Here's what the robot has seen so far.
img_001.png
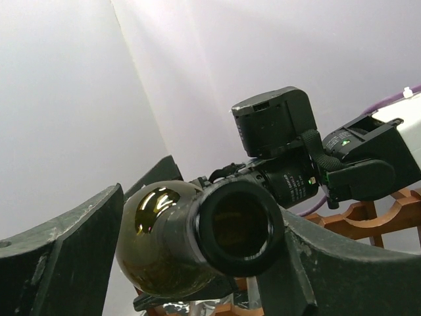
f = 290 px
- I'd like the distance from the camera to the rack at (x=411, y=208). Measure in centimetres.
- about 35.5 centimeters
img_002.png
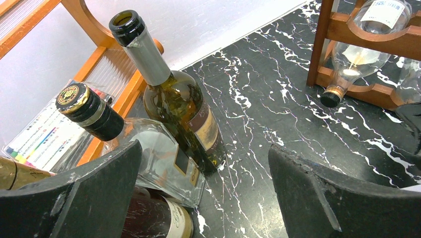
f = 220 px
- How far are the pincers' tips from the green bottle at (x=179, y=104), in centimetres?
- about 10.6 centimeters
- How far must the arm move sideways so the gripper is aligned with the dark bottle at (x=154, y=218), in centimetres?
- left 5.6 centimeters
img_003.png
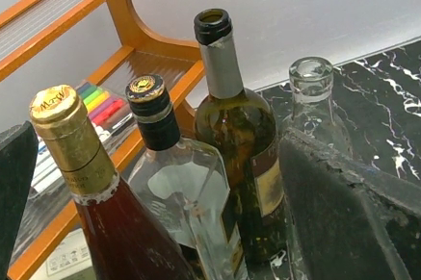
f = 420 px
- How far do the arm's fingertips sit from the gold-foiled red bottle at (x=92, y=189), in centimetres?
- about 10.9 centimeters
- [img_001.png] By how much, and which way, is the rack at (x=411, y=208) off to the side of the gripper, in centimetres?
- right 28.9 centimeters
